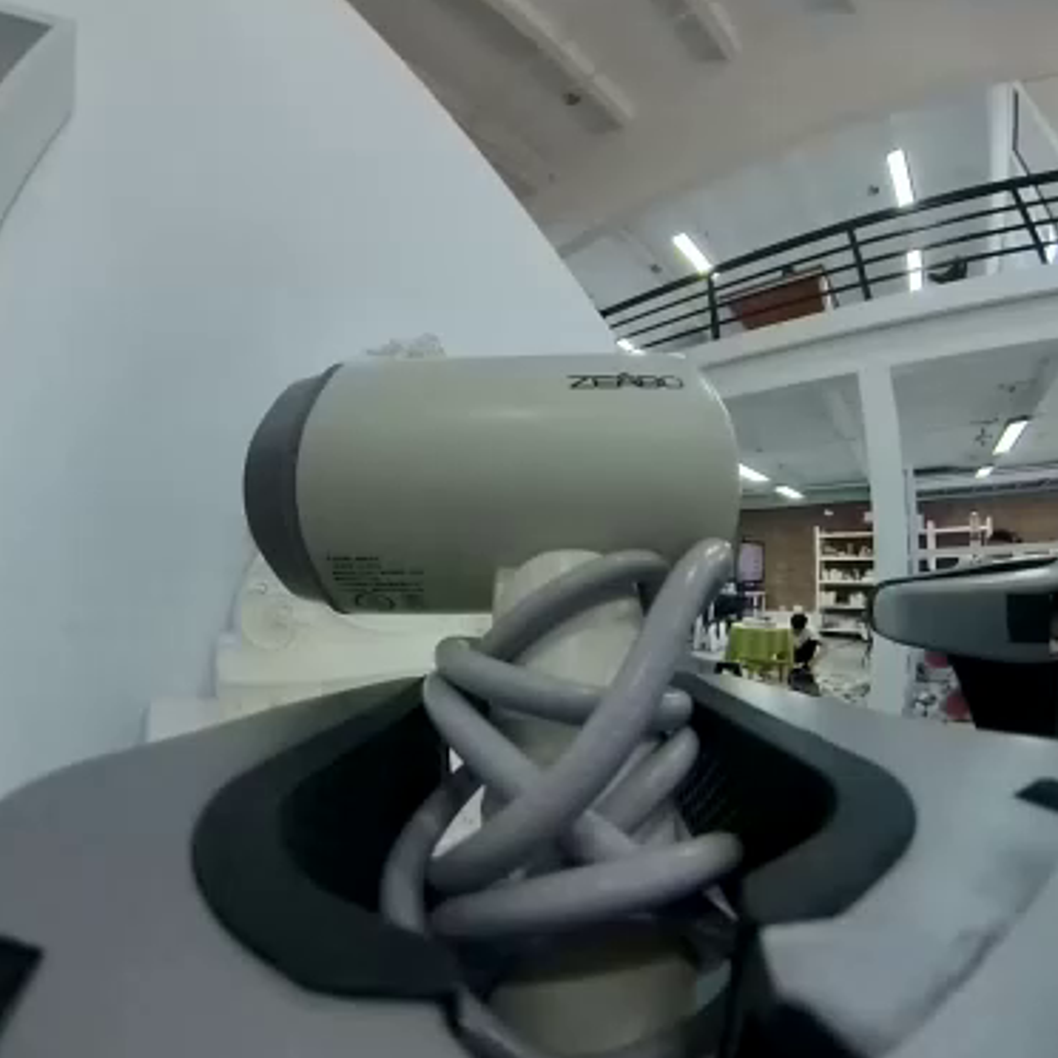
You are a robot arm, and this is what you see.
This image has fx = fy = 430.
**Question:** Can I get the width of the barrel?
**Answer:** Approx. 5.7 centimetres.

**Question:** Tell me how far into the scene the barrel sits, measured from the camera.
**Answer:** Approx. 9.7 centimetres.

